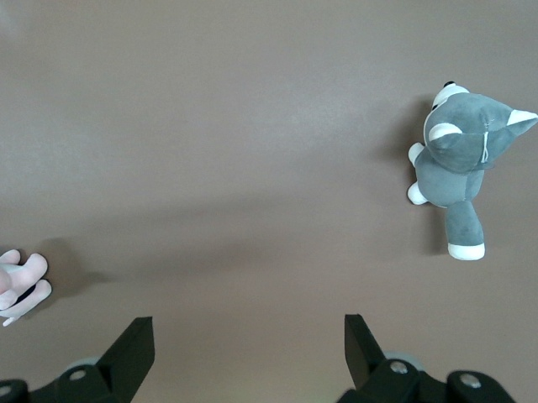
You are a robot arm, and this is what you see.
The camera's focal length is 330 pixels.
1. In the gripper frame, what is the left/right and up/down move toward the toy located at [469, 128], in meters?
You'd move 0.280 meters to the right and 0.128 meters up.
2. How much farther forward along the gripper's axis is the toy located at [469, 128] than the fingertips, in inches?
Around 11.2 inches forward.
